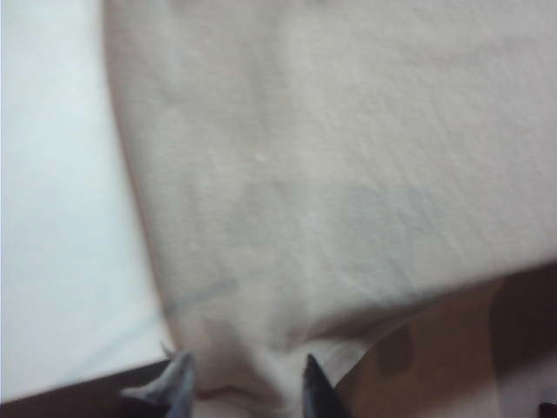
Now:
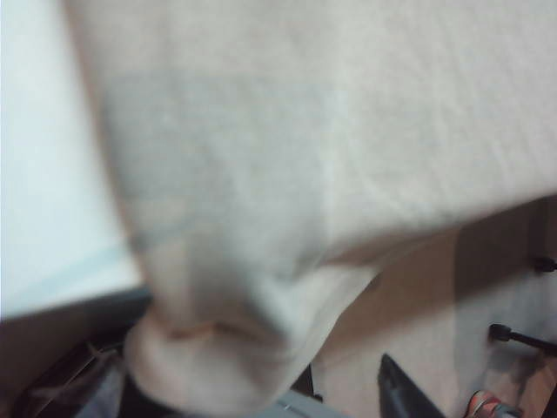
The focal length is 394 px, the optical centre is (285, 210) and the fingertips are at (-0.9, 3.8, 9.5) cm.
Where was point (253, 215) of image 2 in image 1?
[251, 303]
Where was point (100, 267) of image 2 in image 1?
[141, 336]
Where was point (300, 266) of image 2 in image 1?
[290, 339]
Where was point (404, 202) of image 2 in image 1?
[372, 287]
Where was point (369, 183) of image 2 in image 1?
[341, 274]
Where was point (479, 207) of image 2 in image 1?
[442, 288]
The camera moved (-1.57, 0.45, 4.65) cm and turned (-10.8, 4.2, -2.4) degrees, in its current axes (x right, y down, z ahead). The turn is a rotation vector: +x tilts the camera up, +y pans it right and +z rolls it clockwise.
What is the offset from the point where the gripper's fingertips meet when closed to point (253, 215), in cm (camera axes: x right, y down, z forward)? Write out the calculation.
Same point in image 1: (251, 303)
Lens distortion: small
With the camera's turn undone = (251, 303) rotated by (10.8, -4.2, 2.4) degrees = (221, 225)
Disparity in x = 221 − 253 = -32 px
Pixels from centre = 221 − 285 = -64 px
Depth = (focal length × move right − pixels from centre × move ahead) ÷ disparity = (394 × (-1.57) − (-64) × 4.65) ÷ (-32) = (-618.58 − (-297.6)) ÷ (-32) = -320.98 ÷ (-32) = 10.0 cm
Right of the camera = (x − centre x) × depth ÷ focal length = (253 − 285) × 10.0 ÷ 394 = -0.8 cm
Down from the camera = (y − centre y) × depth ÷ focal length = (215 − 210) × 10.0 ÷ 394 = 0.1 cm
From the fingertips = (right, down, depth) − fingertips = (-0.8, 0.1, 10.0) − (-0.9, 3.8, 9.5) = (0.1, -3.7, 0.5) cm
Between the fingers? no
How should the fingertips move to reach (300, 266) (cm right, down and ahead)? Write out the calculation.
Same point in image 1: (290, 339)
Lens distortion: small
With the camera's turn undone = (290, 339) rotated by (10.8, -4.2, 2.4) degrees = (258, 260)
Disparity in x = 258 − 300 = -42 px
Pixels from centre = 258 − 285 = -27 px
Depth = (focal length × move right − pixels from centre × move ahead) ÷ disparity = (394 × (-1.57) − (-27) × 4.65) ÷ (-42) = (-618.58 − (-125.55)) ÷ (-42) = -493.03 ÷ (-42) = 11.7 cm
Right of the camera = (x − centre x) × depth ÷ focal length = (300 − 285) × 11.7 ÷ 394 = 0.4 cm
Down from the camera = (y − centre y) × depth ÷ focal length = (266 − 210) × 11.7 ÷ 394 = 1.7 cm
From the fingertips = (right, down, depth) − fingertips = (0.4, 1.7, 11.7) − (-0.9, 3.8, 9.5) = (1.3, -2.1, 2.2) cm
Between the fingers? no
